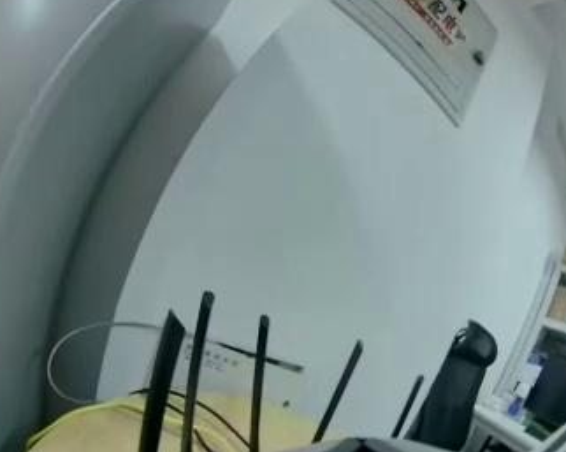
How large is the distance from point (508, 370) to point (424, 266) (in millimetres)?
1293

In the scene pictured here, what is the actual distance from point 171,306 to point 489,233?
0.897 metres

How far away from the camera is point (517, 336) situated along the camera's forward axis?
1.105 metres

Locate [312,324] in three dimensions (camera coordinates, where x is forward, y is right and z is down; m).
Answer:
(0.536, 0.057, 0.207)

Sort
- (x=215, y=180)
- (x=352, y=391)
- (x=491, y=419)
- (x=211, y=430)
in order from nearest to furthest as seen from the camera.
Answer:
(x=211, y=430)
(x=215, y=180)
(x=352, y=391)
(x=491, y=419)

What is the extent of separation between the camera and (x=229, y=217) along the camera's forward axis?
1.641ft

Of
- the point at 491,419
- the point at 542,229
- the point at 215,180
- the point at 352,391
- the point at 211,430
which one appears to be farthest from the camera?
the point at 542,229

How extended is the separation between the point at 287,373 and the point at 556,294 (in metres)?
1.776

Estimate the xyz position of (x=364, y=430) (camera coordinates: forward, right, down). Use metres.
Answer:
(0.562, 0.209, 0.559)

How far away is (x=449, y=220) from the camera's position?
64.5cm

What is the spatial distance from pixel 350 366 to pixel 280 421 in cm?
25.2

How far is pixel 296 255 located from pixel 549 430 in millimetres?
1501

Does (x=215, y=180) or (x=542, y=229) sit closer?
(x=215, y=180)

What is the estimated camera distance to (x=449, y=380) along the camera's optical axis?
2.434 feet

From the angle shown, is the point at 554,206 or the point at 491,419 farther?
the point at 554,206

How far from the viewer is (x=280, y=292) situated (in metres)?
0.520

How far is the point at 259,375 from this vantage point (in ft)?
0.753

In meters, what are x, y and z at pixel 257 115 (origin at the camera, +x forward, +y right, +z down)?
(0.517, -0.051, -0.207)

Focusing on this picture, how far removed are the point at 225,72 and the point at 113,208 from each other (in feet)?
1.339

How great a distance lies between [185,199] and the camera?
1.578ft

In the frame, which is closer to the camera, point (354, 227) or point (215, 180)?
point (215, 180)

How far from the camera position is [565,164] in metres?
1.306

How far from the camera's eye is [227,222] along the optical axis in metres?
0.499
